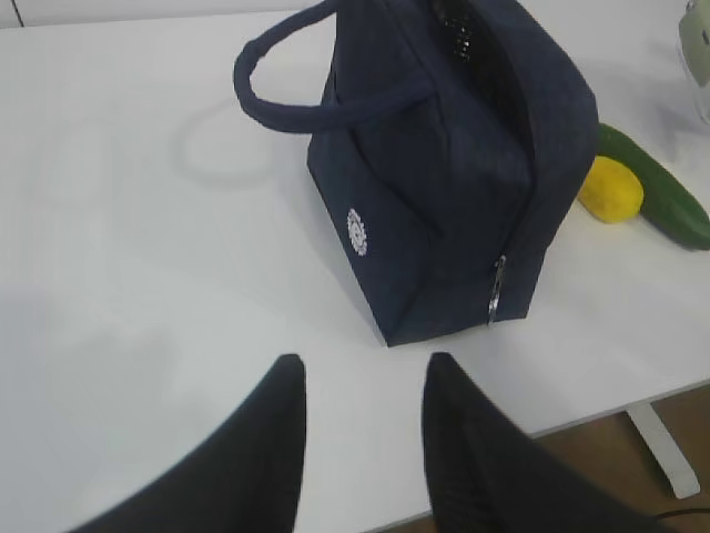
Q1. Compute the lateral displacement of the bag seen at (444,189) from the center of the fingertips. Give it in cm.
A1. Roughly 4.5 cm right for the bag seen at (444,189).

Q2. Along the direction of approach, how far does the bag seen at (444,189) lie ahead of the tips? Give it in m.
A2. Close to 0.187 m.

